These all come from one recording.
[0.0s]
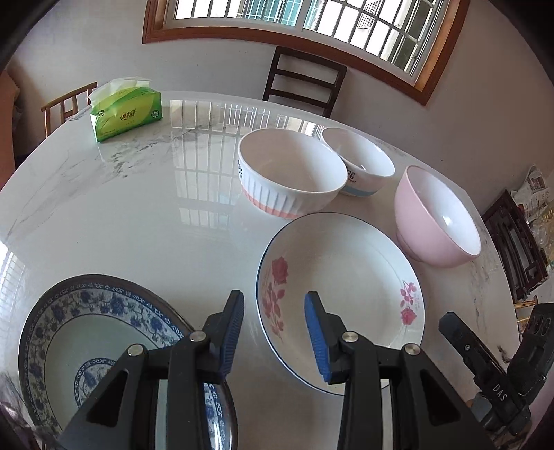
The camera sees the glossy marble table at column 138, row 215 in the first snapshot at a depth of 19 centimeters.
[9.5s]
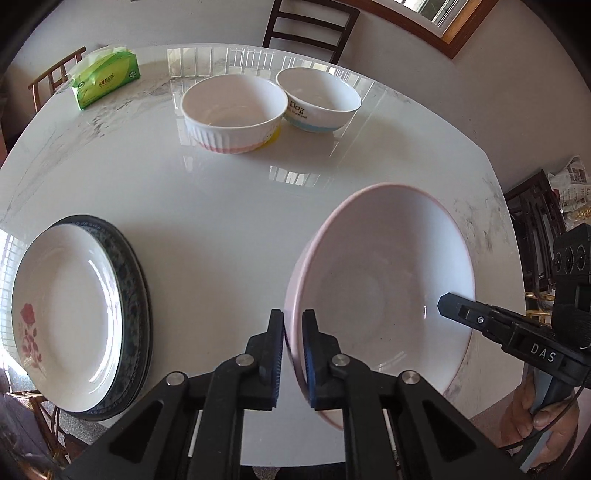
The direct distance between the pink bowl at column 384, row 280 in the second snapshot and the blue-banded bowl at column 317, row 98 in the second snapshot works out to 28 centimeters.
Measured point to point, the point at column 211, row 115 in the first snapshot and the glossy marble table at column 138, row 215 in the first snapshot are 26 centimeters apart.
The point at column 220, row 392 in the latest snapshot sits 6 centimeters from the camera.
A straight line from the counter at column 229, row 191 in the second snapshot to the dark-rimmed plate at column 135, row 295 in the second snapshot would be 14 centimeters long.
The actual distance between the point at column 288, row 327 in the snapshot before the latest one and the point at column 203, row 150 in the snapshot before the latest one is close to 25 centimeters.
